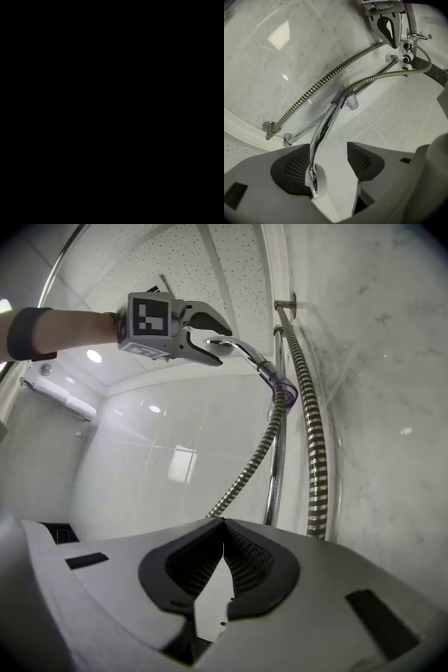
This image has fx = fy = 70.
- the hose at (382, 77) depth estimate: 18 centimeters
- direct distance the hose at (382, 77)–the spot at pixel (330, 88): 18 centimeters
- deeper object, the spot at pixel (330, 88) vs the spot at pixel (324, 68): the spot at pixel (330, 88)
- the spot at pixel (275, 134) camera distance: 21 centimeters
